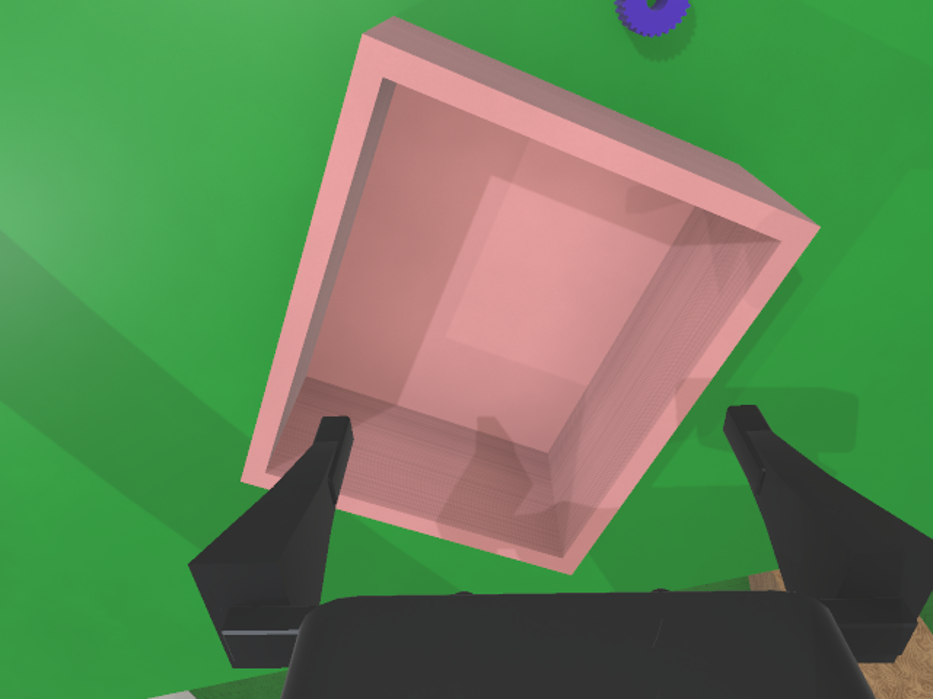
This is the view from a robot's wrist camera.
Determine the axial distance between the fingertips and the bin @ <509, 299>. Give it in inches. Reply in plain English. Along the gripper's pointing direction, the bin @ <509, 299> lies ahead of the fingertips by 3.6in.
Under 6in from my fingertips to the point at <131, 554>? nope
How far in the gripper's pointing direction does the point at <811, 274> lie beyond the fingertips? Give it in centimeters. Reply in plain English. Along the tool axis, the point at <811, 274> sits beyond the tool tip by 9.6cm.
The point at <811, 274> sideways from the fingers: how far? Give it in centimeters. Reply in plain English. The left/right gap between the gripper fingers and the point at <811, 274> measures 11.5cm right.
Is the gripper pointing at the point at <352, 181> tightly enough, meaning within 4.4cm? nope
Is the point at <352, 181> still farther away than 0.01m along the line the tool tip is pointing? yep
